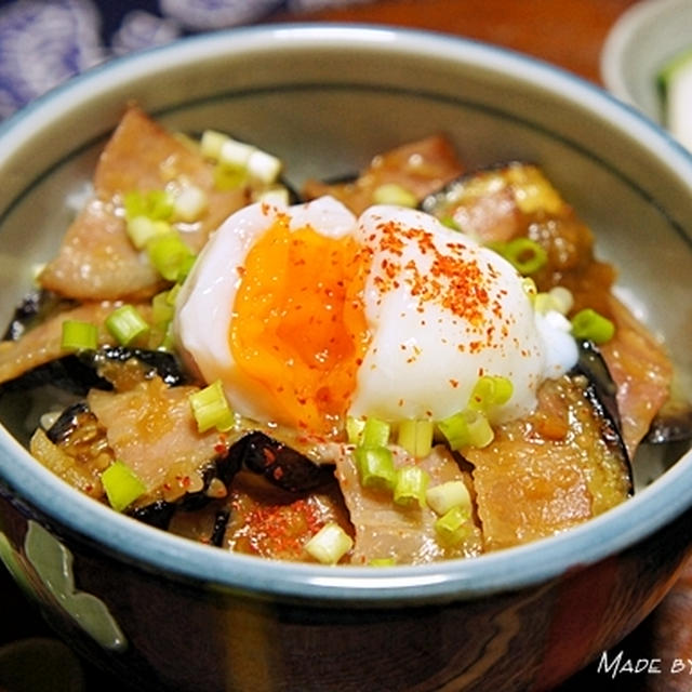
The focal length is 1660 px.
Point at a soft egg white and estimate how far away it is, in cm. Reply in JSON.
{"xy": [446, 322], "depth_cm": 28.4}
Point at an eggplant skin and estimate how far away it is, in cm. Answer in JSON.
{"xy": [603, 400], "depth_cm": 29.7}
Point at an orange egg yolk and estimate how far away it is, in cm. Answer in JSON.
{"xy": [301, 323], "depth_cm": 28.4}
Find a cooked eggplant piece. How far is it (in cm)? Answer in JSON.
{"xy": [236, 461], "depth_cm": 27.5}
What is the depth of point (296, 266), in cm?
29.0
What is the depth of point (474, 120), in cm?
34.9
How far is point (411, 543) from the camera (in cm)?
26.9
